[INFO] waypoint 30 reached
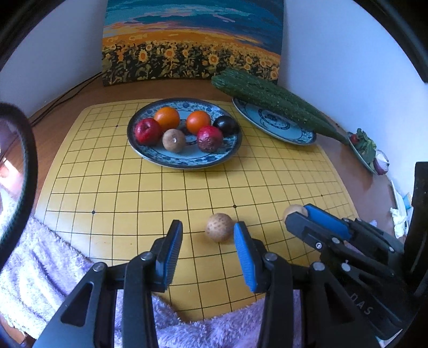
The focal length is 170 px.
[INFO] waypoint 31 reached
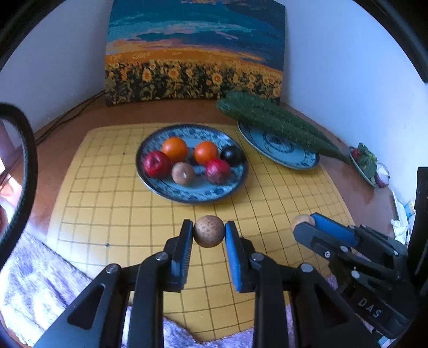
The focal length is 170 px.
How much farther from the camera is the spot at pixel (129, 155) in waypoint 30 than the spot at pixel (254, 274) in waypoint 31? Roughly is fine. 11 cm
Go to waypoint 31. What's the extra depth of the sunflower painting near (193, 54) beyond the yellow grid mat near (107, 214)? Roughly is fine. about 14 cm
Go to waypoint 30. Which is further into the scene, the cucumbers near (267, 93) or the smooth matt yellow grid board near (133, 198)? the cucumbers
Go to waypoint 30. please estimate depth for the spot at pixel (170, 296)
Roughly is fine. about 10 cm
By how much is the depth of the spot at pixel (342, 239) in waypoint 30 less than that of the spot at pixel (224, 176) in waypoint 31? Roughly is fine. 10 cm
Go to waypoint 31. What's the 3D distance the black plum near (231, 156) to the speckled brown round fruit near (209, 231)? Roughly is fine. about 13 cm
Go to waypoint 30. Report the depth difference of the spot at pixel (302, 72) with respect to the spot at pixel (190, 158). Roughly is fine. about 20 cm
